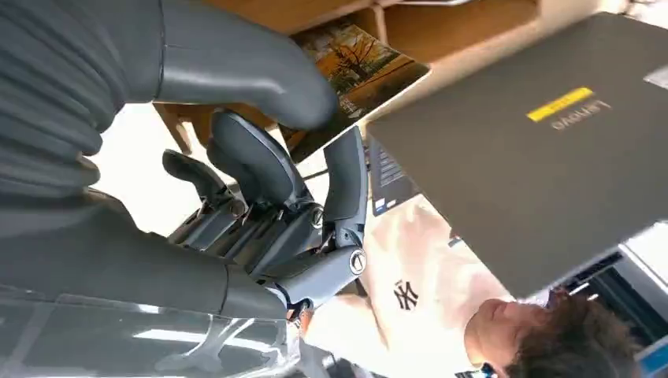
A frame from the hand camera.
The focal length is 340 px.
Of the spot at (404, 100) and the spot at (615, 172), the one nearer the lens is the spot at (615, 172).
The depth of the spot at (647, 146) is 12 inches.
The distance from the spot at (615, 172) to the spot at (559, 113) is 4 inches.
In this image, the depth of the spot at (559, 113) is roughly 14 inches.
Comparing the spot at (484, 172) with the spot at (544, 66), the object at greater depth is the spot at (544, 66).
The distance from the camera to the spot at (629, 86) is 14 inches.
